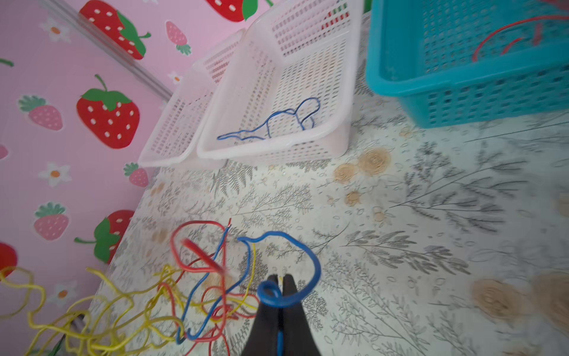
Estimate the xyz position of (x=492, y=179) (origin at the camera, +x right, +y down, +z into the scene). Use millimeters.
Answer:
(203, 6, 190)

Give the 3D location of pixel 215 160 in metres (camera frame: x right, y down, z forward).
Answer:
(-0.142, -0.025, 0.426)

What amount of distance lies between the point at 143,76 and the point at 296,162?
752 millimetres

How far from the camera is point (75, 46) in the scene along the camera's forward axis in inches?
24.23

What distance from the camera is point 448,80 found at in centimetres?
14.7

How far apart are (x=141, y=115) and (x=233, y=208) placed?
0.629m

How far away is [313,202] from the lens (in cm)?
29.0

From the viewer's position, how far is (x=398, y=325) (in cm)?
18.4

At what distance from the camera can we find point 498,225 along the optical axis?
0.574 ft

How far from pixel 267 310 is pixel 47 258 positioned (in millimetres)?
800

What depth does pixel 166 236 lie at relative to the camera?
1.557 feet

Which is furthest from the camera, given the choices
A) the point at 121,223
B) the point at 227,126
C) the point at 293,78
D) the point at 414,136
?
the point at 121,223

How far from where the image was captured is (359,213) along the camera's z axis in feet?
0.809

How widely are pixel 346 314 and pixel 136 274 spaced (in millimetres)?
504

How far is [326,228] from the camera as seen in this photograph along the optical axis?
0.859 feet

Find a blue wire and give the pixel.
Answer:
[311, 256]

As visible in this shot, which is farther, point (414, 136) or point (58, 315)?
point (58, 315)

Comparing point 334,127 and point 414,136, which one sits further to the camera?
point 414,136
